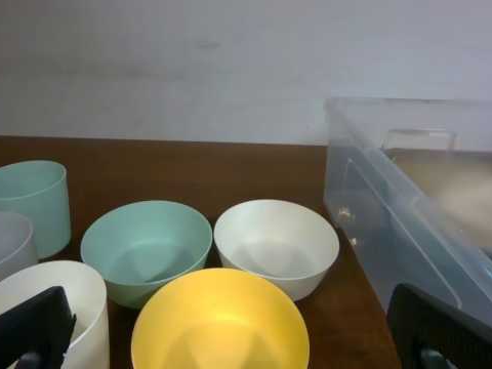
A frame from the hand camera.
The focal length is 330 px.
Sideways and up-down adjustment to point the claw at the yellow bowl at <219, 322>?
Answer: left by 0.4 inches / down by 6.2 inches
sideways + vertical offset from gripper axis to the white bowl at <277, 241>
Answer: right by 2.0 inches / down by 6.0 inches
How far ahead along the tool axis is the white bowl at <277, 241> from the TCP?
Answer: 9.5 inches
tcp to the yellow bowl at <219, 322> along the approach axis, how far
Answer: 5.2 inches
